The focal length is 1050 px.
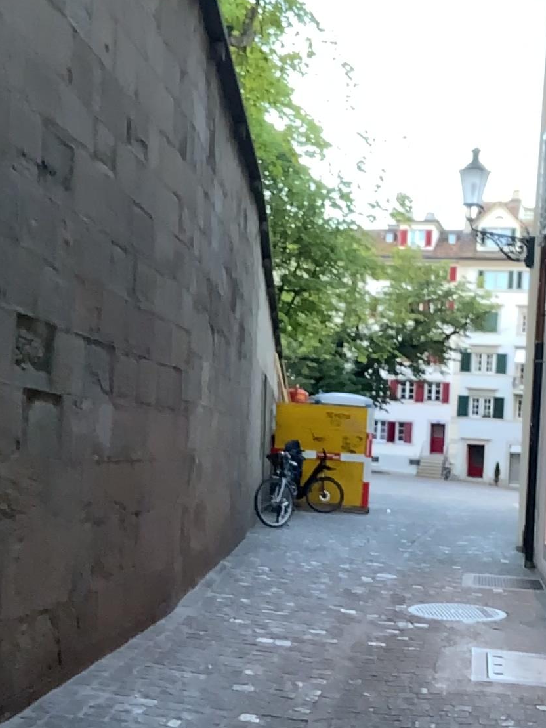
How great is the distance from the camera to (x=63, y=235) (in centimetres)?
493

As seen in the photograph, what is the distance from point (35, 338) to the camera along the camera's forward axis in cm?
461

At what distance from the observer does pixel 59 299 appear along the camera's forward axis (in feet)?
16.1

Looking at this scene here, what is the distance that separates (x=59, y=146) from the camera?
15.7ft

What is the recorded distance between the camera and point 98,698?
4691mm

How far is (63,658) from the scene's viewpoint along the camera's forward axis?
5017 mm
